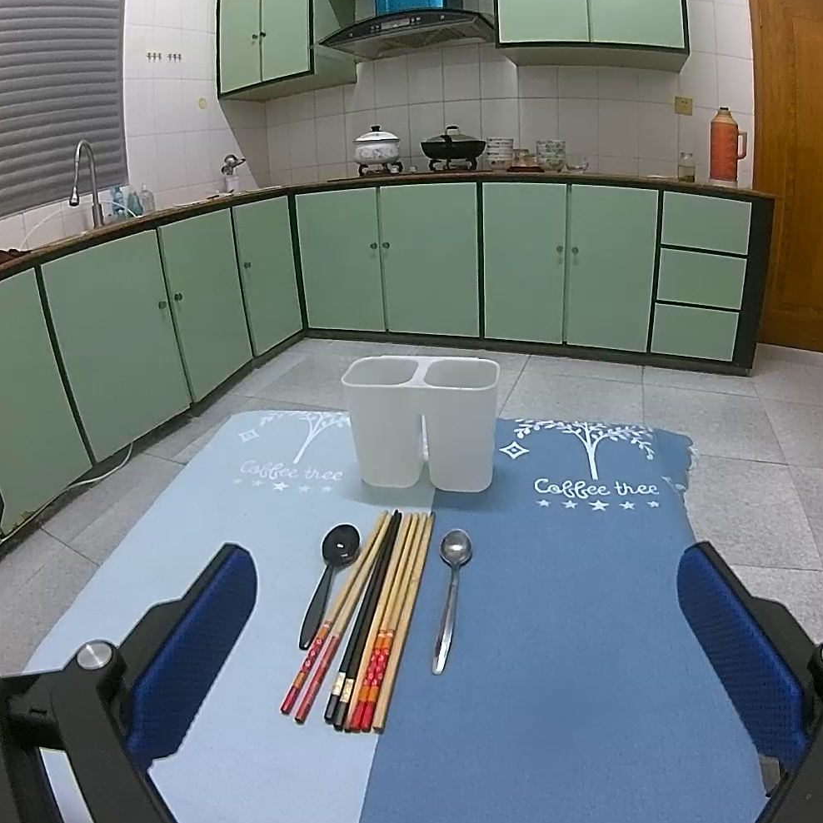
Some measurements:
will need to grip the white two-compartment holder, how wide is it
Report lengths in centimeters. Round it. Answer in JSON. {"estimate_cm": 14}
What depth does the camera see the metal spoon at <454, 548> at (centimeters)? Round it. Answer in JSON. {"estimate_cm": 44}
